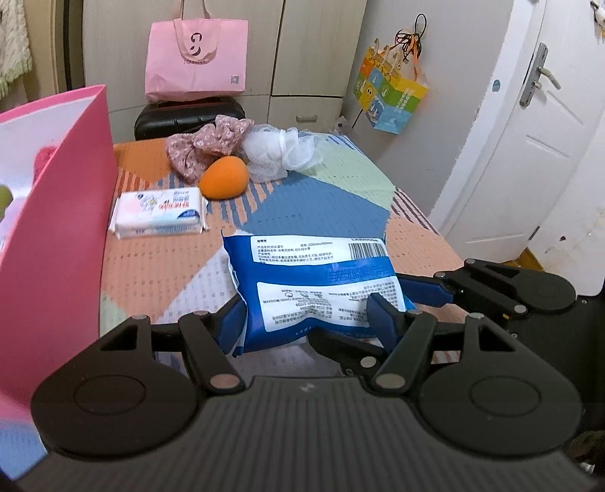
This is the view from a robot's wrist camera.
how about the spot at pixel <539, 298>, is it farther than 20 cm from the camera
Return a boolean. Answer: False
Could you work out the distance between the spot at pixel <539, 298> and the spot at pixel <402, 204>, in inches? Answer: 8.7 in
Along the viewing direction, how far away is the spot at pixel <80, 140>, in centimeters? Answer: 14.7 cm
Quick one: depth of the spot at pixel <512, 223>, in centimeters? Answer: 101.1 cm
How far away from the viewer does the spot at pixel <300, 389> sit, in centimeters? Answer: 5.6 cm
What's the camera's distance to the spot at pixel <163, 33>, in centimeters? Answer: 60.9 cm
